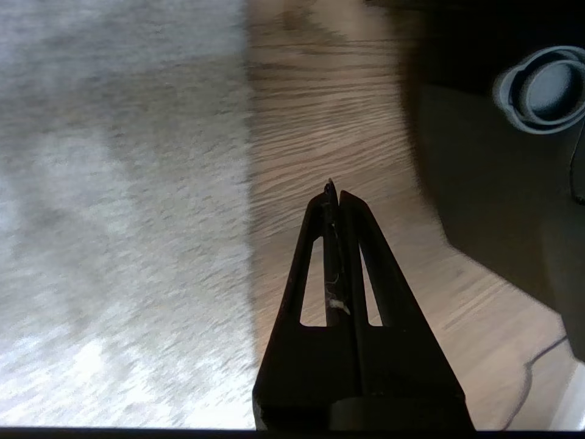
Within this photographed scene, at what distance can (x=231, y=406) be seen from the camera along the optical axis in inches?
13.48

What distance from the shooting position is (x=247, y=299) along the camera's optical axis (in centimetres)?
30.9

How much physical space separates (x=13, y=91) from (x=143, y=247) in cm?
10.2

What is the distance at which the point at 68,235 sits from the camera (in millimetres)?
211

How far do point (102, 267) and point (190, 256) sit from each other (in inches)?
2.10

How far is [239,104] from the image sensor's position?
0.246 meters

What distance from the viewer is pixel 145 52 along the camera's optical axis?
0.647 feet

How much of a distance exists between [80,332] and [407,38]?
321 mm

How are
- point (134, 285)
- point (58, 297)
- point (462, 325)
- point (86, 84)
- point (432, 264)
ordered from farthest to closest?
point (462, 325)
point (432, 264)
point (134, 285)
point (58, 297)
point (86, 84)

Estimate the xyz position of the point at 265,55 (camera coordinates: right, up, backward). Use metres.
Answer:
(-0.017, 0.105, -0.252)

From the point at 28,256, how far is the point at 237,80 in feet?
0.492

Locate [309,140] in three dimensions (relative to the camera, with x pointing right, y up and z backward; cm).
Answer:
(1.3, 6.0, -29.9)

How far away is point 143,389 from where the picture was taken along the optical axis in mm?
276

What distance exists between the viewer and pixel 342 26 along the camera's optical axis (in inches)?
10.97

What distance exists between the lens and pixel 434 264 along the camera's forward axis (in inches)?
18.90

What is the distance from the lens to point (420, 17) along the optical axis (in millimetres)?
320

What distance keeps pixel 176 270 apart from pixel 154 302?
0.025 meters

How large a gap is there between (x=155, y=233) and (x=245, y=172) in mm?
71

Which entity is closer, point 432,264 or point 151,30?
point 151,30

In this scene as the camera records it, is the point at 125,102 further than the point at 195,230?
No

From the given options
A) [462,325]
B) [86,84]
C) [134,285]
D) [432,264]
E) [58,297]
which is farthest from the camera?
[462,325]

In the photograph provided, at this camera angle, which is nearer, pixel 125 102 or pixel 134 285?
pixel 125 102

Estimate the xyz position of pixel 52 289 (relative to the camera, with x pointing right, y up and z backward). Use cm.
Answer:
(-13.3, -3.9, -21.7)
